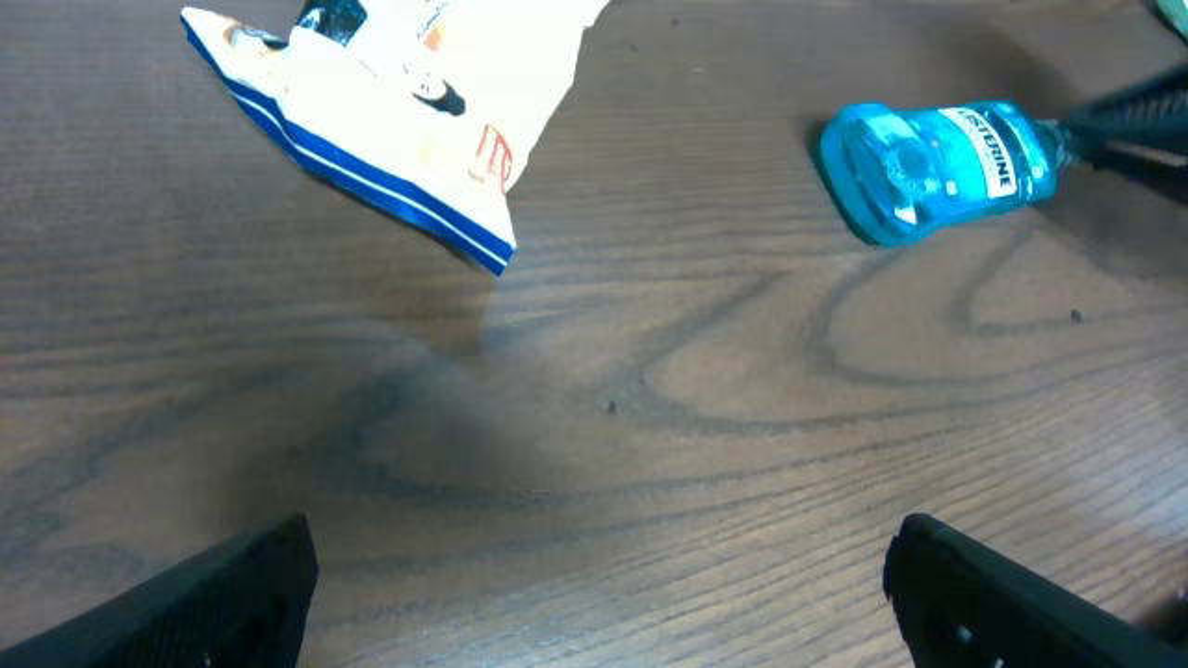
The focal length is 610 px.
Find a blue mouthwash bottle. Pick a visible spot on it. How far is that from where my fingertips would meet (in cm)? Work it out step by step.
Where the fingertips would meet: pixel (593, 548), depth ≈ 9.5 cm
Blue mouthwash bottle: pixel (930, 167), depth ≈ 28.9 cm
Forward = object depth - fingertip depth = 28.9 - 9.5 = 19.4 cm
Right of the fingertips ≈ 16.1 cm
Down from the fingertips ≈ -11.5 cm
Total distance = sqrt(forward^2 + right^2 + down^2) = sqrt(19.4^2 + 16.1^2 + (-11.5)^2) = 27.7 cm
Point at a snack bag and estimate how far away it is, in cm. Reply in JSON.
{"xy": [405, 91], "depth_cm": 18.8}
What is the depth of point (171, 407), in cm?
19.3
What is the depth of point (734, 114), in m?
0.324
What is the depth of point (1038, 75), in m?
0.435
